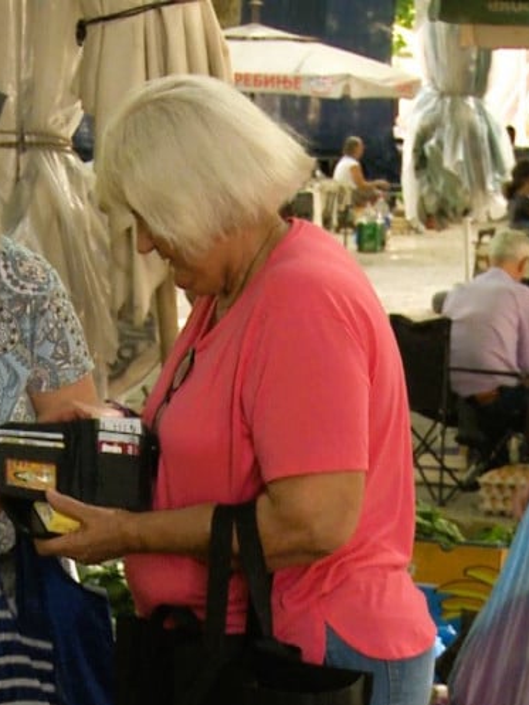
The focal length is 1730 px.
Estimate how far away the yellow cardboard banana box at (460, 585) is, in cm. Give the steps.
Edge pixels: (412, 561), (504, 561)
Physical size ~ 31.9 cm
Apparent size = 504 - 412 = 92 px
Depth = focal length * physical size / apparent size = 1730 * 31.9 / 92 = 599.9 cm
